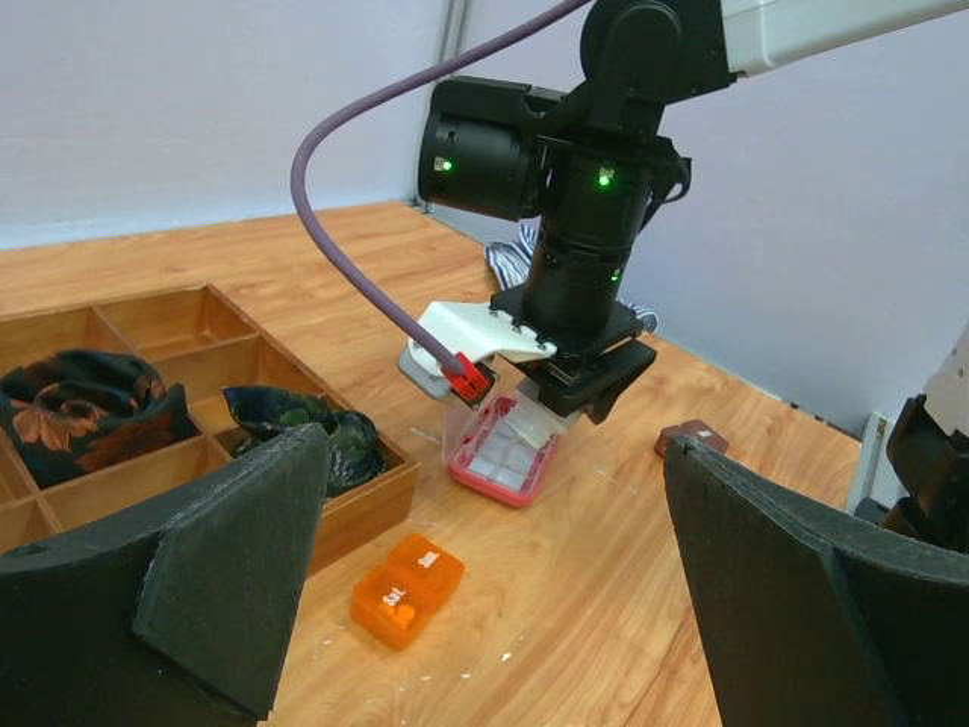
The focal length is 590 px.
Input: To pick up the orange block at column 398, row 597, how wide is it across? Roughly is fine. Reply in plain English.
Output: A grasp on the orange block at column 398, row 597 requires a jaw opening of about 40 mm.
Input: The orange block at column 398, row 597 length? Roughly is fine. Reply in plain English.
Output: The estimate for the length of the orange block at column 398, row 597 is 57 mm.
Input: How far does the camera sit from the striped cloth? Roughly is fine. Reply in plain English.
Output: The range from the camera to the striped cloth is 777 mm.
